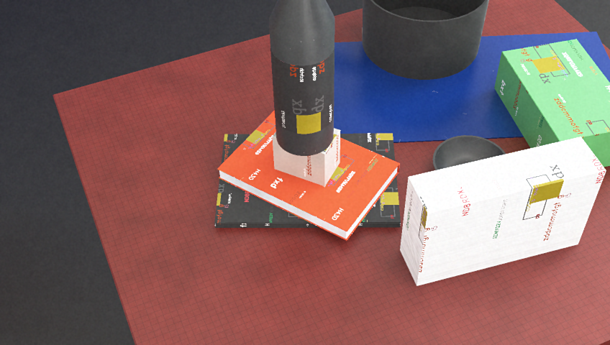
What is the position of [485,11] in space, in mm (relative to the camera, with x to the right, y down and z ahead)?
(279, -250, 1228)

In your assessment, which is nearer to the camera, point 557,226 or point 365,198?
point 557,226

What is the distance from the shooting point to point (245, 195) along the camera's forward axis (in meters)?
1.091

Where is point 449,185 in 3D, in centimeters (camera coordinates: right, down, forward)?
(16.8, 1.5, 92.2)

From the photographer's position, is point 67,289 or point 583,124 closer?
point 583,124

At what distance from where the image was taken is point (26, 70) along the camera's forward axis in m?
2.277

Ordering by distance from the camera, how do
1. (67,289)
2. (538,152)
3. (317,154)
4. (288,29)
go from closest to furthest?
(288,29) → (538,152) → (317,154) → (67,289)

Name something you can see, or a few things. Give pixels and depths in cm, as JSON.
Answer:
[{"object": "box", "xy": [557, 95], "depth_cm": 112.3}]

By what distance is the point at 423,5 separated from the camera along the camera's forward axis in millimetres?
1387

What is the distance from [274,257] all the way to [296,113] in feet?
0.644

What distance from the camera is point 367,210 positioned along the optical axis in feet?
3.502

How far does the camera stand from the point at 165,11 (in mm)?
2456

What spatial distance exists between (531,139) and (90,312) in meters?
1.034

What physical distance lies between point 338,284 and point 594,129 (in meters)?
0.411

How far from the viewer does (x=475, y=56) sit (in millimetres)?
1292

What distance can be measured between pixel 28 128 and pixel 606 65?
4.857ft

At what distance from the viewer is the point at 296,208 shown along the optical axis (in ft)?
3.467

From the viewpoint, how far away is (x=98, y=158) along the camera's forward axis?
1162mm
